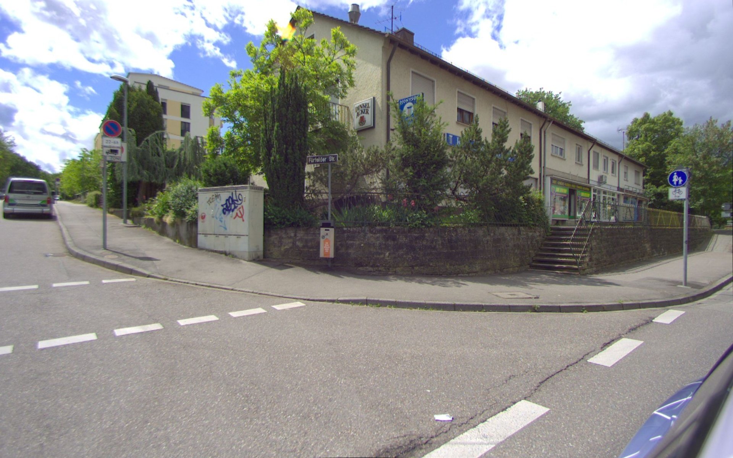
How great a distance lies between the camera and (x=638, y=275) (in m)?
11.3

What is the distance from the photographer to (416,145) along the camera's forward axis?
1054cm

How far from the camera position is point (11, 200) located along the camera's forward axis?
16.9 meters

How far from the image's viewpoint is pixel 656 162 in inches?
1724

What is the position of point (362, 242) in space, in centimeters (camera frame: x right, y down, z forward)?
(3, 45, 966)

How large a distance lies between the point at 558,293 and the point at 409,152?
15.7ft

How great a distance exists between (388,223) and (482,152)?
3.51 metres

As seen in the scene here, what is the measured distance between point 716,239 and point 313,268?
36.8m

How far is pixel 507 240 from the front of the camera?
1168cm

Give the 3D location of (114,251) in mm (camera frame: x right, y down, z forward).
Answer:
(-6195, 643, 9503)

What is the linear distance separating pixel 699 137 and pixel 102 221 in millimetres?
47890

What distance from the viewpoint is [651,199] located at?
41.0 meters

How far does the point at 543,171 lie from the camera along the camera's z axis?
2242 cm

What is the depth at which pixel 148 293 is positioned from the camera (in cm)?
629

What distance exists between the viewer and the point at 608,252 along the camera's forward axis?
13373mm

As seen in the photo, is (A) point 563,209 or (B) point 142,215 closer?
(B) point 142,215

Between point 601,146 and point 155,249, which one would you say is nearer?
point 155,249

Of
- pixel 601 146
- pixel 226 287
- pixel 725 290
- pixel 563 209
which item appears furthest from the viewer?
pixel 601 146

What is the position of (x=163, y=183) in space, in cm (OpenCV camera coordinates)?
(-1177, -234, 2250)

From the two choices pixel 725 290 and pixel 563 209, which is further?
pixel 563 209

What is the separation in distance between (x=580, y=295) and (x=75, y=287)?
9333 millimetres

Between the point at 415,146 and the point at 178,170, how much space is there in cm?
1514

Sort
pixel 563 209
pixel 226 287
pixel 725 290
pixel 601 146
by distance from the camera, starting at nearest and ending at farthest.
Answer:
pixel 226 287 < pixel 725 290 < pixel 563 209 < pixel 601 146
